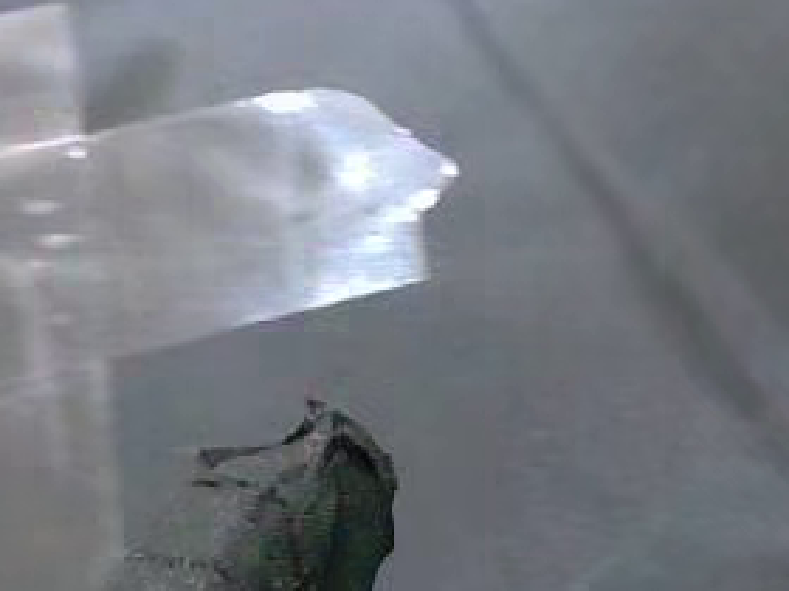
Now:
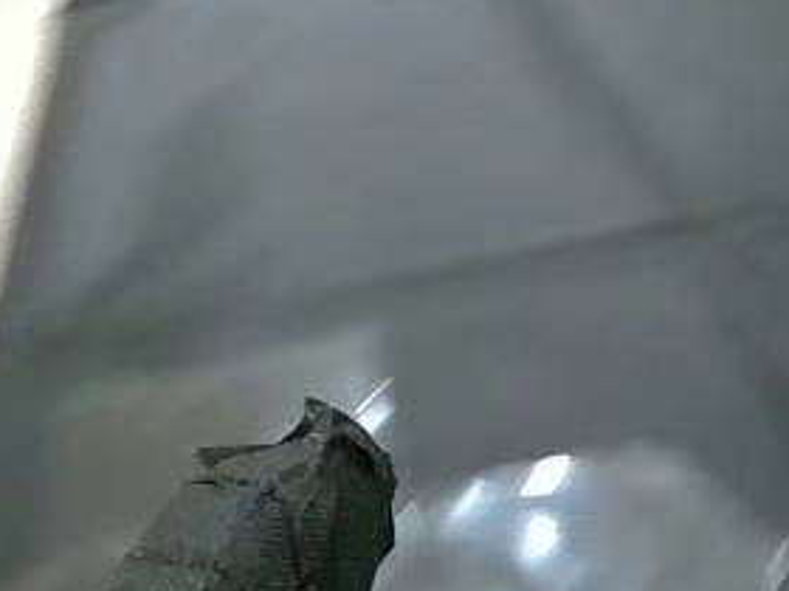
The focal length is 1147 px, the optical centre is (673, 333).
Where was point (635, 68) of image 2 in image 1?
out of view
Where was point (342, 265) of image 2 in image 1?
out of view
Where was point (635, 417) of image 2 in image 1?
[326, 59]
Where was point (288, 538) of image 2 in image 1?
on the gripper
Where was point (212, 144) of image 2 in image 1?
out of view
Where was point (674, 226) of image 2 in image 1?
out of view
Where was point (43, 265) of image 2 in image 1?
out of view
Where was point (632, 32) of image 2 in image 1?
out of view
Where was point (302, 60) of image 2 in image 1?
out of view
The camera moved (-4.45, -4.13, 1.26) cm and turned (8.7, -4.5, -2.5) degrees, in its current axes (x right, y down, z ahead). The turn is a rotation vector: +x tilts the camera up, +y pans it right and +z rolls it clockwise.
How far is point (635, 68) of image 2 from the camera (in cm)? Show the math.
Match in image 1: out of view, so can't triangulate
Depth by eye ~ 37.7 cm
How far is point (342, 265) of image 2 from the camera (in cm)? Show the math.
Match in image 1: out of view, so can't triangulate
Depth by eye ~ 28.7 cm
